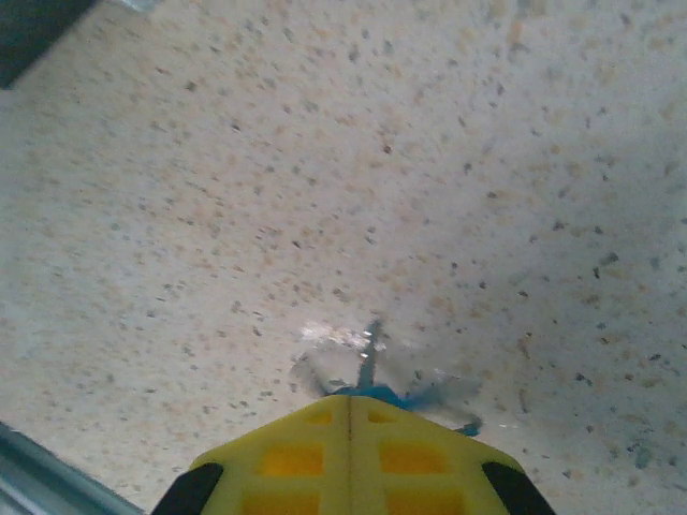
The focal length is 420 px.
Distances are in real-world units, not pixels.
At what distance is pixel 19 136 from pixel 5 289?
0.289ft

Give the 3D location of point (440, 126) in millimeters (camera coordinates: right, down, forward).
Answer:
(24, -34, 105)

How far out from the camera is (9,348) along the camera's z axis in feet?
0.79

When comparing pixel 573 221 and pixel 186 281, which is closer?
pixel 573 221

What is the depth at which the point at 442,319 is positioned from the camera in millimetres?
112

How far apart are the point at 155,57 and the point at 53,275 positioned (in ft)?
0.41

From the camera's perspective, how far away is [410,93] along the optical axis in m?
0.11

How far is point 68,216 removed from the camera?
0.19 meters

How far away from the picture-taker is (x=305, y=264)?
131 millimetres

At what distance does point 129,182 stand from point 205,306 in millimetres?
60

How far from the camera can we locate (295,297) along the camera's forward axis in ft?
0.44

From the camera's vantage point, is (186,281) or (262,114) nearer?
(262,114)

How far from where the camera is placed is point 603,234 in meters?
0.09

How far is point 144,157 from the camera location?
16.0cm

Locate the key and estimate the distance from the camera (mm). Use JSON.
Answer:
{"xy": [369, 354], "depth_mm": 125}

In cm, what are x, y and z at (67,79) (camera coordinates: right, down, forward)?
(-11.8, -7.7, 17.6)

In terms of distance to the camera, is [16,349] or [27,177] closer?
[27,177]

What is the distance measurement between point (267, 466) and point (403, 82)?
9.3 centimetres
